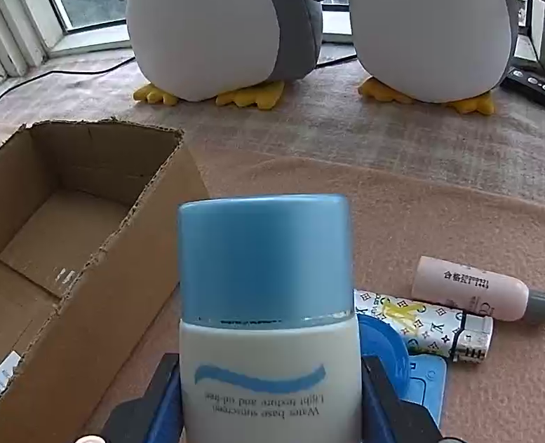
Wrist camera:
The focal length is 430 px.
Prompt: what depth is the point at (346, 70) at
Response: ~364 mm.

Prompt: Does the point at (334, 76) fall at a range of less than 200 mm from the camera?
Response: No.

Prompt: Relative to the camera, is the point at (102, 153) nearer than the point at (16, 17)?
Response: Yes.

Prompt: Of the point at (462, 315) and the point at (173, 304), which lies nearer to the camera?
Response: The point at (462, 315).

